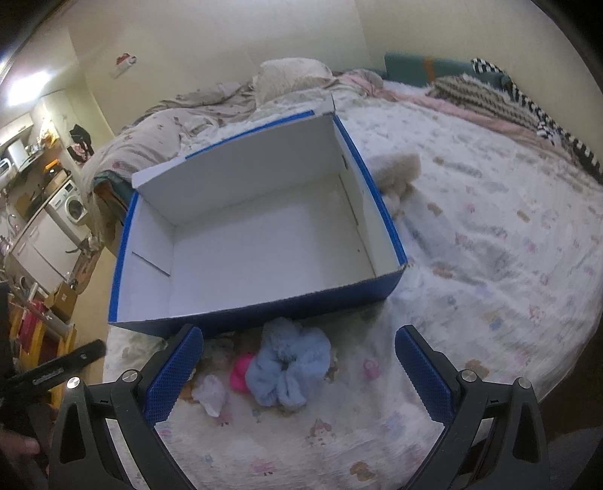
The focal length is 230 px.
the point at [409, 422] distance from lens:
0.169 m.
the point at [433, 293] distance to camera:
0.248 m.
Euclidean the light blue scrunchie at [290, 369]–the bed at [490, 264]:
0.289 m.
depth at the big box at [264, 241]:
0.347 m.
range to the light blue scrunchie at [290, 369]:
0.198 m.
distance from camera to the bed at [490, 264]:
0.240 m.
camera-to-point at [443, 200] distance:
0.329 m.
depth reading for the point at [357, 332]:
0.253 m.
